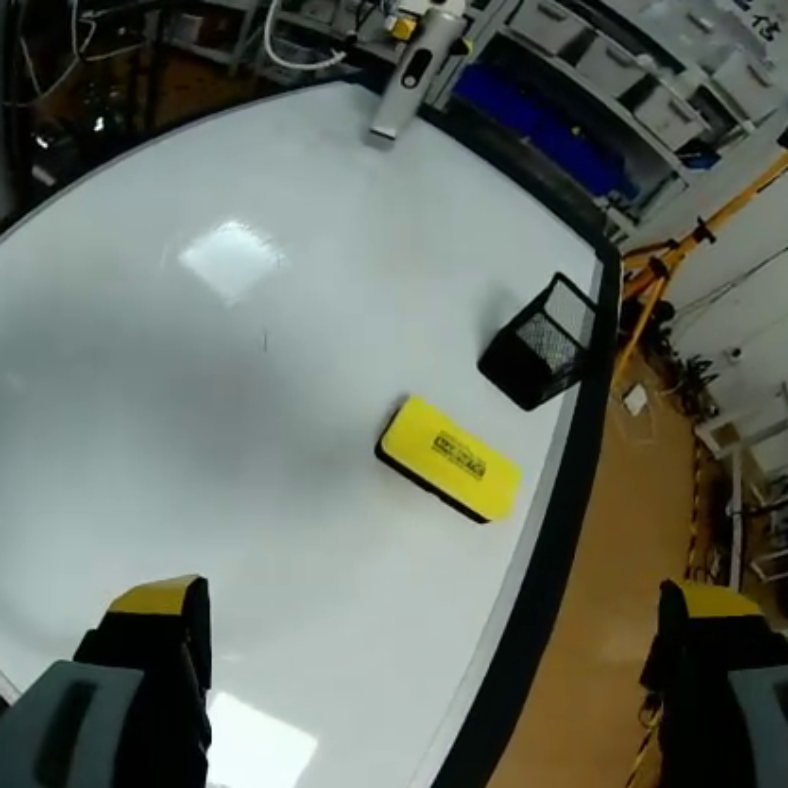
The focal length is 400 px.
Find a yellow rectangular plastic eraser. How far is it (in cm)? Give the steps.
Location: (428, 446)
Endpoints: (392, 422), (511, 506)
Span in pixels = sqrt((511 - 392)^2 + (506 - 422)^2) = 146 px
Real span: about 11.0 cm
Depth = focal length * real span / span in pixels = 400 * 11.0 / 146 = 30.1 cm
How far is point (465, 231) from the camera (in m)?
0.46
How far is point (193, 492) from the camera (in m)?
0.22
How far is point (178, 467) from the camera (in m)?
0.22
